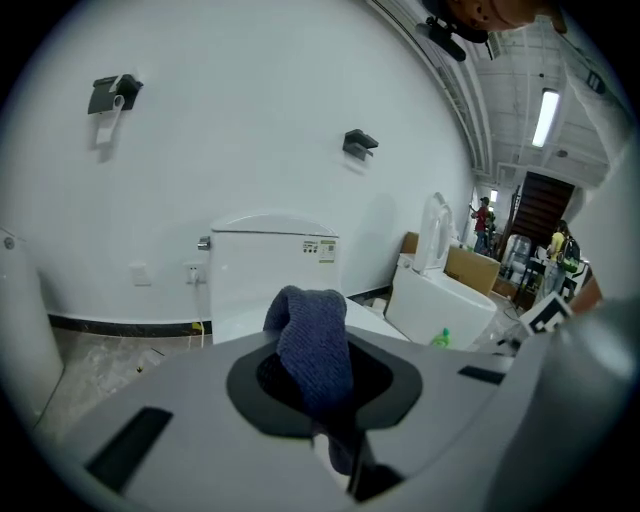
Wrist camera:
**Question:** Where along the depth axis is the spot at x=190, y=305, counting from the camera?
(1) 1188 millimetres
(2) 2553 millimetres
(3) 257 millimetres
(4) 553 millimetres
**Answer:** 4

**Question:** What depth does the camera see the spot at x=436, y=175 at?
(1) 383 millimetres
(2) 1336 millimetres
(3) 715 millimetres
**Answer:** 2

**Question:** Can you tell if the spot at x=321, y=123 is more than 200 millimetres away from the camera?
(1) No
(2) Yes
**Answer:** 2

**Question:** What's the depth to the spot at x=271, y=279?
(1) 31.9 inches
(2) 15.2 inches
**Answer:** 2

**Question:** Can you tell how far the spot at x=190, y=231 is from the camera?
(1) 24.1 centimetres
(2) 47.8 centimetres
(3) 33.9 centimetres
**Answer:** 2

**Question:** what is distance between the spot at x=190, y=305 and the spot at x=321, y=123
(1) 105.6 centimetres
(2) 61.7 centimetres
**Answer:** 1

